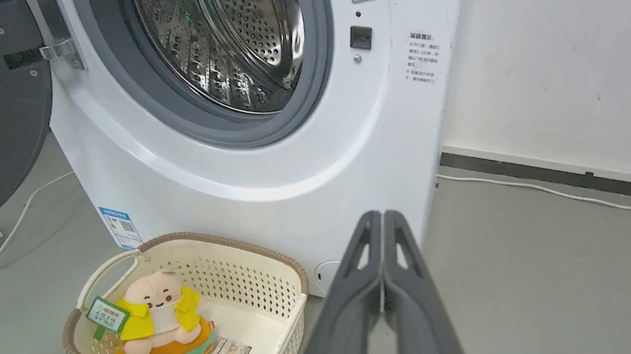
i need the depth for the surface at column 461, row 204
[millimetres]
862
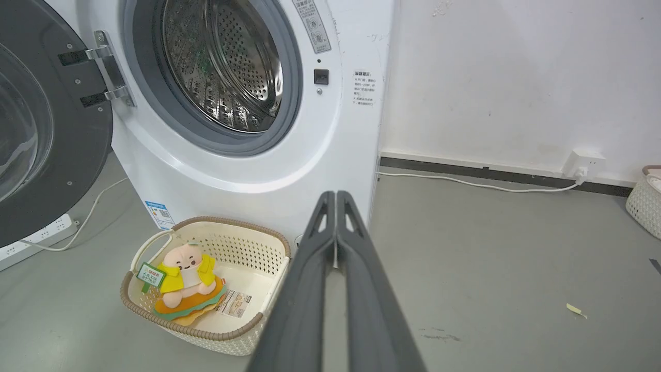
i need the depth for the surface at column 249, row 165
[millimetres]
516
